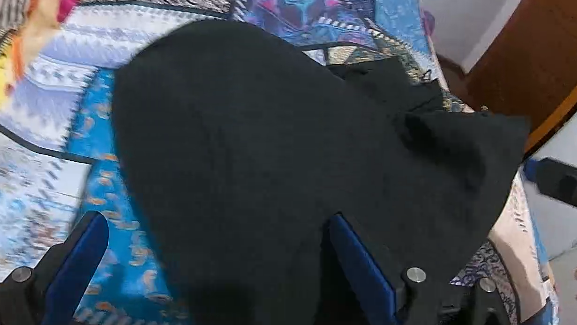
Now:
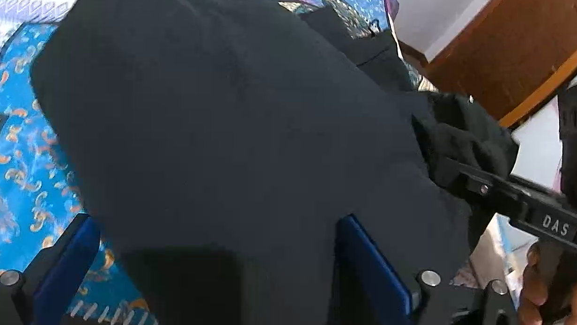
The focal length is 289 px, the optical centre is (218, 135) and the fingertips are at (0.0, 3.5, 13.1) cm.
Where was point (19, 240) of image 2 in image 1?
[121, 274]
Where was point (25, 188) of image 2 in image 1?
[121, 227]
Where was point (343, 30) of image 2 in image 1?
[402, 82]
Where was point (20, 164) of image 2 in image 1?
[114, 205]
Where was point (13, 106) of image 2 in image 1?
[101, 151]
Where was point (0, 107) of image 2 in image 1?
[88, 151]
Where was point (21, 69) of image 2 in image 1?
[105, 115]
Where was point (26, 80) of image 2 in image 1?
[112, 126]
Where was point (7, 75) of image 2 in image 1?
[91, 120]
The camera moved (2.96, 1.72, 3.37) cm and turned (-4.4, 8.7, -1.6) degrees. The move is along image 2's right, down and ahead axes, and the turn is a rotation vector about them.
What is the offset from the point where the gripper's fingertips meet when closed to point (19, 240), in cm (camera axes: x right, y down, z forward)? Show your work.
Same point in image 1: (121, 274)
Lens distortion: too large to triangulate
Depth by eye ≈ 15.1 cm
Right of the camera ≈ -13.5 cm
Down from the camera ≈ 7.1 cm
Offset = (right, down, depth) − fingertips = (-13.5, 7.1, 15.1) − (0.0, 3.5, 13.1) = (-13.5, 3.6, 2.0) cm
Between the fingers? no
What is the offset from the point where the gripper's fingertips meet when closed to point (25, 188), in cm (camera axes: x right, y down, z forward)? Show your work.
Same point in image 1: (121, 227)
Lens distortion: too large to triangulate
Depth by eye ≈ 17.2 cm
Right of the camera ≈ -13.9 cm
Down from the camera ≈ 3.9 cm
Offset = (right, down, depth) − fingertips = (-13.9, 3.9, 17.2) − (0.0, 3.5, 13.1) = (-13.9, 0.4, 4.1) cm
Between the fingers? no
